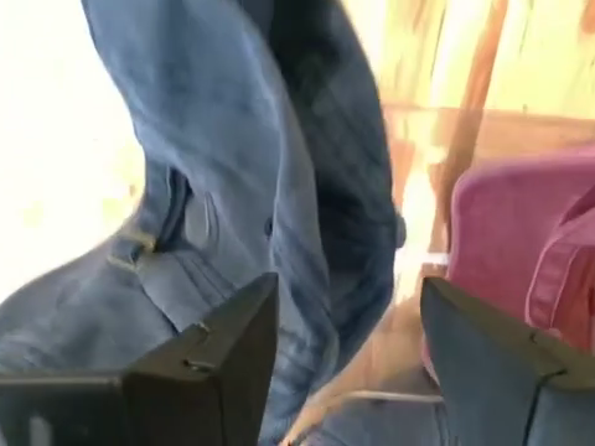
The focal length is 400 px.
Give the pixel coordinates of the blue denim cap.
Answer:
(259, 186)

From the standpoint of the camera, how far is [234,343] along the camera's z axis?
6.6cm

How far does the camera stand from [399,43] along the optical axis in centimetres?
29.4

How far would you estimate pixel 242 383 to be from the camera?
0.228 ft

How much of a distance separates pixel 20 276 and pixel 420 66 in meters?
0.346

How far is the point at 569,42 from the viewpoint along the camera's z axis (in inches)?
11.30

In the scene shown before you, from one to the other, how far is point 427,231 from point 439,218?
0.014 metres

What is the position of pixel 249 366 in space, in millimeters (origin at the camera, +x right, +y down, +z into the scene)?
(-9, 26, 74)

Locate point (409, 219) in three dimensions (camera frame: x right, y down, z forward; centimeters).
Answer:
(8.7, -0.2, 30.7)

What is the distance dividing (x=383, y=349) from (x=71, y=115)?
0.300m

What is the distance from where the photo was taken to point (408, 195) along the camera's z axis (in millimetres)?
305

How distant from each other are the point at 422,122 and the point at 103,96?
0.785 feet

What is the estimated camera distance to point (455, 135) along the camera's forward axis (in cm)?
29.8

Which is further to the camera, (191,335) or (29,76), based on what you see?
(29,76)

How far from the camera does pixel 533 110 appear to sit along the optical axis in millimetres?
293

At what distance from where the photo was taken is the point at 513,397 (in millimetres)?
64

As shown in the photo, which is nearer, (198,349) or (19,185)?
(198,349)
